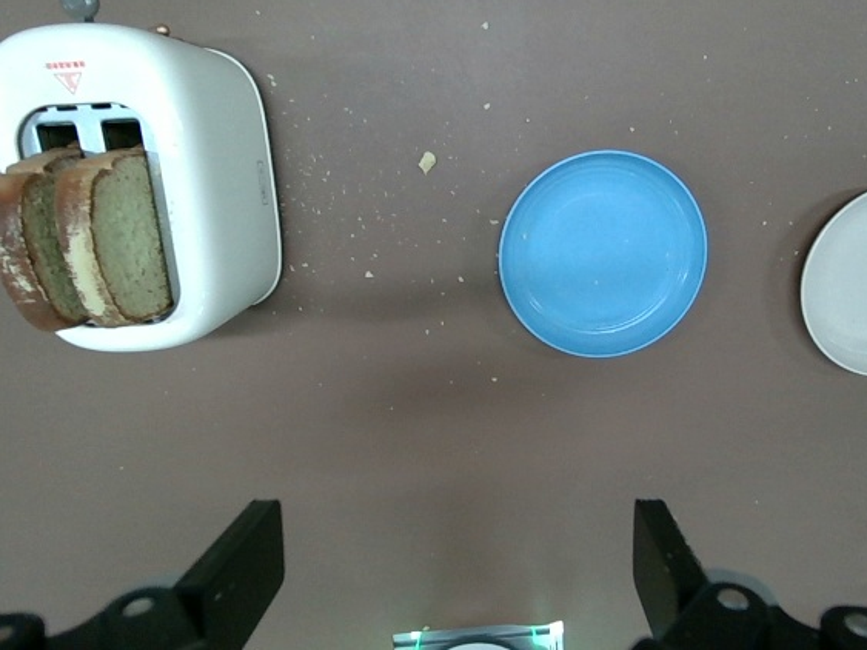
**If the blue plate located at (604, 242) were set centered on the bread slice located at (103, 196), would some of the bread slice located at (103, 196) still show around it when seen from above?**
no

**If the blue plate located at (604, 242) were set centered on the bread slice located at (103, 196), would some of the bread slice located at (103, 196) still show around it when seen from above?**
no

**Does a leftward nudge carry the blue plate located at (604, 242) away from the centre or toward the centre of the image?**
toward the centre

